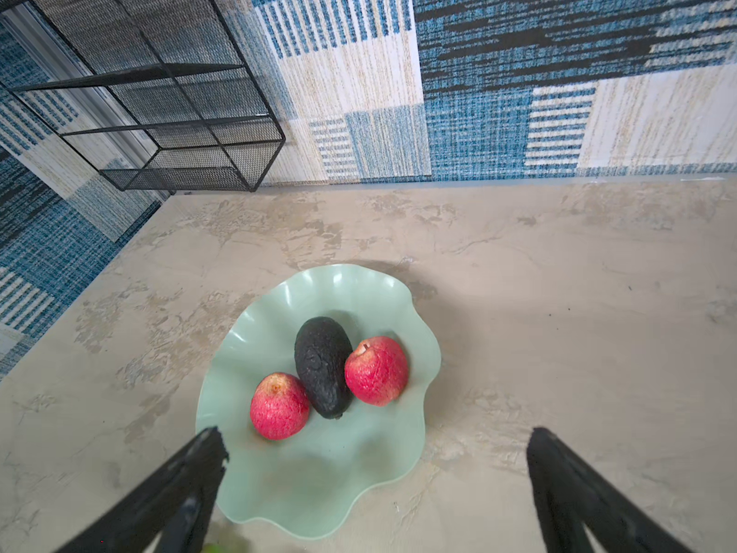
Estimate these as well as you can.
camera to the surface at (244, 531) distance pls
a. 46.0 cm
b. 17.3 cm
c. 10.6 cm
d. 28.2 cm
d. 28.2 cm

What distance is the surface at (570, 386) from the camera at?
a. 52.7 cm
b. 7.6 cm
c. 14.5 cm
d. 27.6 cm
d. 27.6 cm

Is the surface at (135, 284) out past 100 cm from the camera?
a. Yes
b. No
b. No

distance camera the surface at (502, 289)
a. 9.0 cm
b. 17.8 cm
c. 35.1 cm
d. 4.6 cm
c. 35.1 cm

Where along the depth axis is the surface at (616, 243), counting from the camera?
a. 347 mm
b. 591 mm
a. 347 mm

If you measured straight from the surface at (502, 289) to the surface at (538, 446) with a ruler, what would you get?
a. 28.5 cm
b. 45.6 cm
a. 28.5 cm

